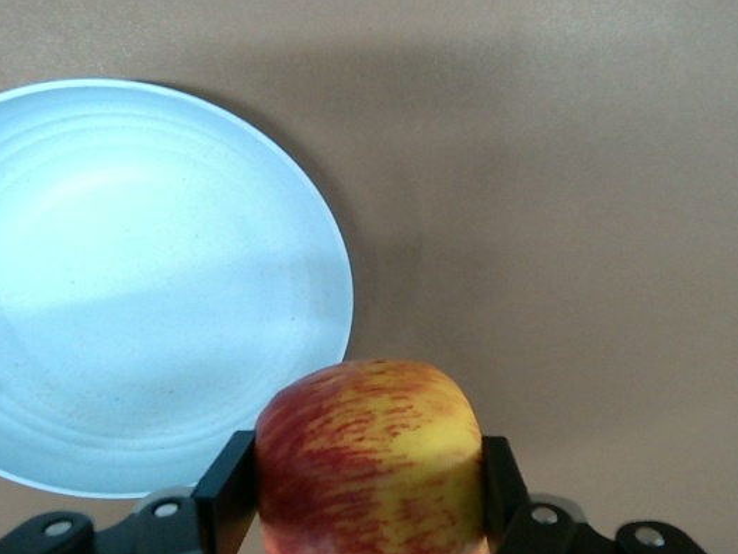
the depth at point (288,222) (mm)? Return JSON.
=> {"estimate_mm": 266}
the depth at point (62,118) (mm)? Return JSON.
=> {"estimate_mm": 231}
the depth at point (56,298) (mm)? Return JSON.
=> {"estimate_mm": 262}
the depth at point (34,56) (mm)? Return JSON.
=> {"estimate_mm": 232}
